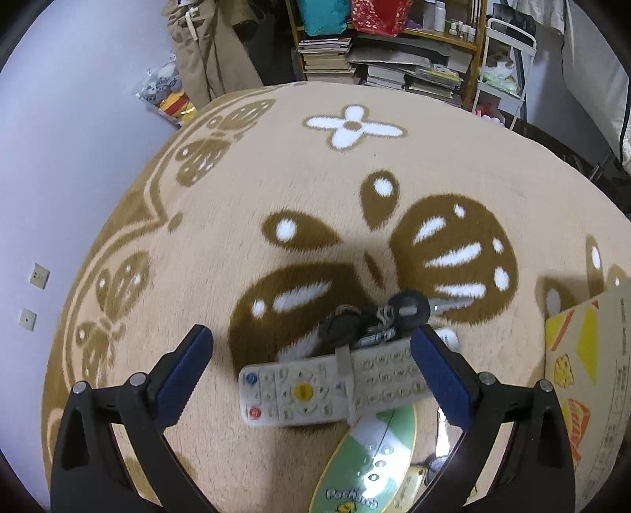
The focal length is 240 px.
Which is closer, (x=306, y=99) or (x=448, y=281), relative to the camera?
(x=448, y=281)

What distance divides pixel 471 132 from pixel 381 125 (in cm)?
12.4

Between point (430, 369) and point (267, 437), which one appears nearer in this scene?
point (430, 369)

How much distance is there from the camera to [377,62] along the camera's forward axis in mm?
665

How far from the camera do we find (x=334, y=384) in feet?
0.43

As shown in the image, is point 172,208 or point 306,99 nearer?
point 172,208

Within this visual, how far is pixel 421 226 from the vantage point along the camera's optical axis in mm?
181

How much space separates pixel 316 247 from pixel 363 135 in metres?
0.14

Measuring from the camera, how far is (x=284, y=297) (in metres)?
0.17

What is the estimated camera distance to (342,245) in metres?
0.18

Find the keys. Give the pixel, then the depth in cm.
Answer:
[379, 320], 14.9 cm

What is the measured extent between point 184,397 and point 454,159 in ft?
0.94

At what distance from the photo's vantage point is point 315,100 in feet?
0.95

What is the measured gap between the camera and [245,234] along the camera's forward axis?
199mm

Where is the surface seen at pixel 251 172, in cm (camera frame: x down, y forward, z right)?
(-8.8, 23.3, -6.3)

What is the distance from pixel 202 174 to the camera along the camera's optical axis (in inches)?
10.01

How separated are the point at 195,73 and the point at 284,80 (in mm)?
394

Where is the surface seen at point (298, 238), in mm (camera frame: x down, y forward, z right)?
(-16, 189, -11)
